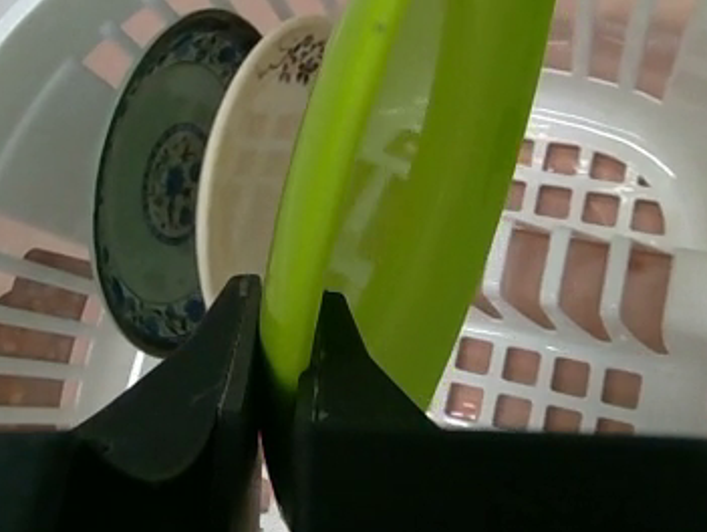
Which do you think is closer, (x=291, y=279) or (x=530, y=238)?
(x=291, y=279)

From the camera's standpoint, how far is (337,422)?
8.4 centimetres

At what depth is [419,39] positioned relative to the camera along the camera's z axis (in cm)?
17.2

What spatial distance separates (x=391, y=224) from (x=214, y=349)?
93 millimetres

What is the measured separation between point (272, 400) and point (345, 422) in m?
0.024

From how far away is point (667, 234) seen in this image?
1.190 ft

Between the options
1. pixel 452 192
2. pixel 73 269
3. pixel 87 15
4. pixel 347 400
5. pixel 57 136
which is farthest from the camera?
pixel 73 269

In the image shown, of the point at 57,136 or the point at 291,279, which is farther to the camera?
the point at 57,136

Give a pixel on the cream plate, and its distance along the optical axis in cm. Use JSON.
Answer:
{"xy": [262, 156], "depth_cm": 28.7}

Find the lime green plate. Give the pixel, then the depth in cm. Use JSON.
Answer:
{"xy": [434, 105], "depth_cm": 19.1}

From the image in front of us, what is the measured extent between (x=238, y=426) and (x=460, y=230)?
0.141 m

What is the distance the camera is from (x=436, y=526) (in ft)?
0.107

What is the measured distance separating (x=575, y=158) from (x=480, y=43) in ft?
0.665

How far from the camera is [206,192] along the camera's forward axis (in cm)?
25.6

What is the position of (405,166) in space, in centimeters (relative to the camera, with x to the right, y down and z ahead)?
(1.2, -2.4, 19.0)

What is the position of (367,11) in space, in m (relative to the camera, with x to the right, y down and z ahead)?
(0.002, -0.033, 0.100)

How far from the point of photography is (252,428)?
0.098 metres

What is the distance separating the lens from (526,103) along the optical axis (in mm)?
218

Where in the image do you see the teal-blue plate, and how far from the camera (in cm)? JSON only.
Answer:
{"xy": [158, 194], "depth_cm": 32.8}

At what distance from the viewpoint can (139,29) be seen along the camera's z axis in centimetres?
32.1
